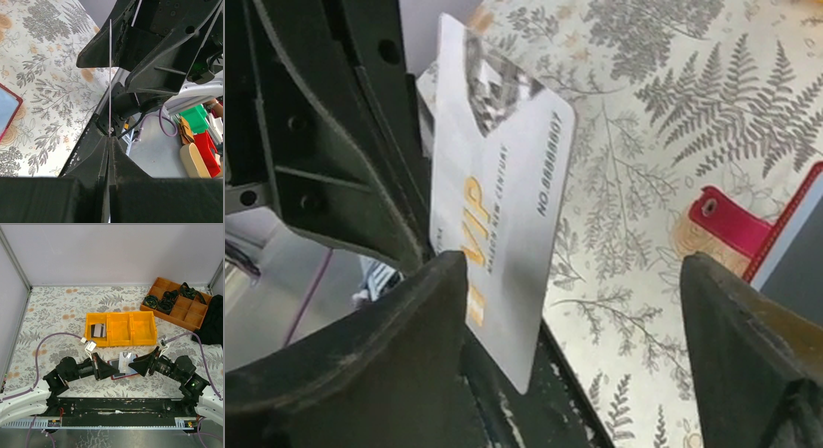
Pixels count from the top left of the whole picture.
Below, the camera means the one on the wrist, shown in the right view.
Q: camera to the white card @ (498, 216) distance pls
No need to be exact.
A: It's 160mm away.
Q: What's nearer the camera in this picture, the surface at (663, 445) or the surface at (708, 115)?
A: That would be the surface at (663, 445).
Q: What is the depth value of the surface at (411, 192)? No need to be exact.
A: Estimated at 203mm.
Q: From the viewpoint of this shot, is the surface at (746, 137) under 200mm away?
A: no
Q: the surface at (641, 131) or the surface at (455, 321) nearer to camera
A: Going with the surface at (455, 321).
